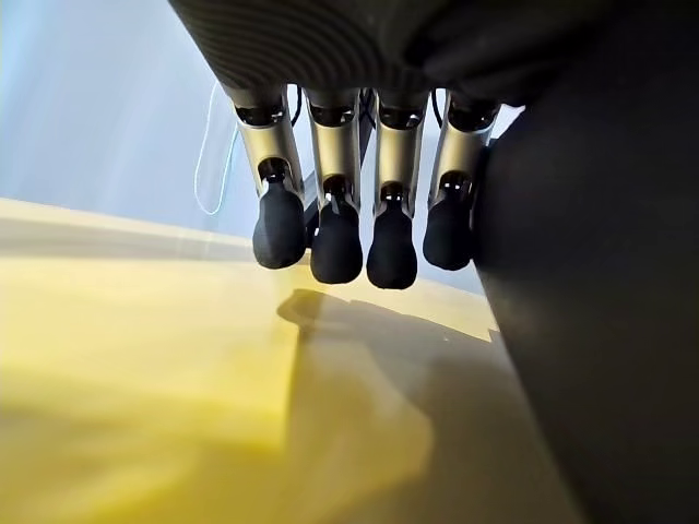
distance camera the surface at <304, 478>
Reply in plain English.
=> In this image, the depth of the surface at <304, 478> is roughly 7.8 cm.
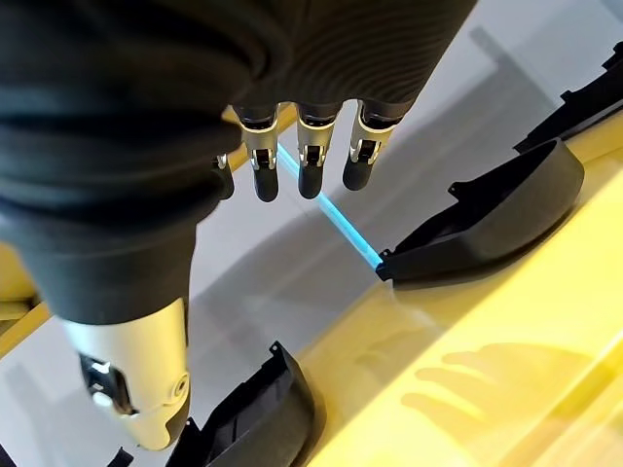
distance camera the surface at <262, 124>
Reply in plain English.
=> In this image, the depth of the surface at <262, 124> is roughly 14.5 cm.
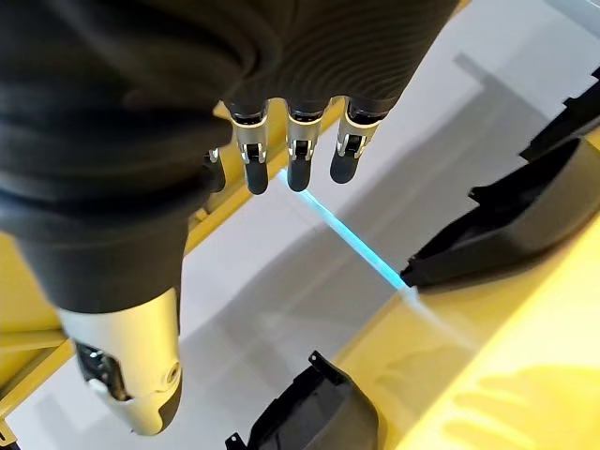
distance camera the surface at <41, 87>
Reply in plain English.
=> In this image, the depth of the surface at <41, 87> is roughly 4.0 cm.
